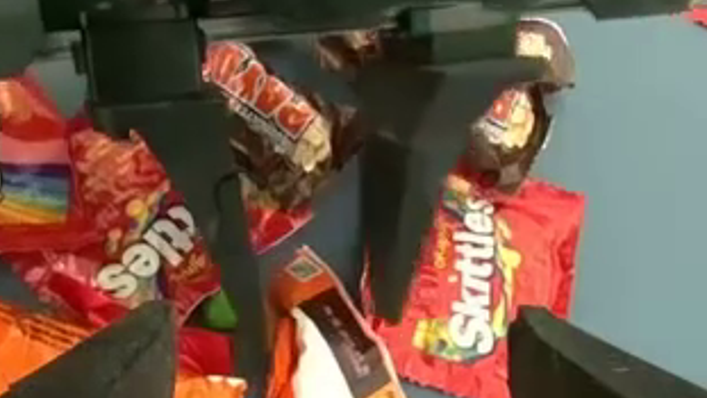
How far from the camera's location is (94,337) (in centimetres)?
8.7

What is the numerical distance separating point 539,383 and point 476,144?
155 millimetres

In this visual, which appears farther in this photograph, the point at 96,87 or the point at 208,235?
the point at 208,235

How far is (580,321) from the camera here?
251mm

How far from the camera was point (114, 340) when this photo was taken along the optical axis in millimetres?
86

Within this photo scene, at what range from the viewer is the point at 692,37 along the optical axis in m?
0.335

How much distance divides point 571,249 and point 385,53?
10.4cm

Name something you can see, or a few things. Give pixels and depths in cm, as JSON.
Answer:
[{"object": "red candy wrapper", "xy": [487, 296], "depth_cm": 23.5}]

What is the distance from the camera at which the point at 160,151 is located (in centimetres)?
15.6

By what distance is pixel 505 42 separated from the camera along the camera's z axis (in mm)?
178

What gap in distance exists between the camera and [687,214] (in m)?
0.288

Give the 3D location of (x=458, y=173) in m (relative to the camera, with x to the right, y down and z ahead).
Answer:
(0.035, -0.008, 0.256)

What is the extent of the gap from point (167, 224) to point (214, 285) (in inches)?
0.89

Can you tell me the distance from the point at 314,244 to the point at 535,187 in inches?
3.23

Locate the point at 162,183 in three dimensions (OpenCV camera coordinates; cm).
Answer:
(-5.7, -0.5, 21.4)

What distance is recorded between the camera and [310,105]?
0.234 m

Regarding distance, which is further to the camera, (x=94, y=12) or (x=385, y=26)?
(x=385, y=26)
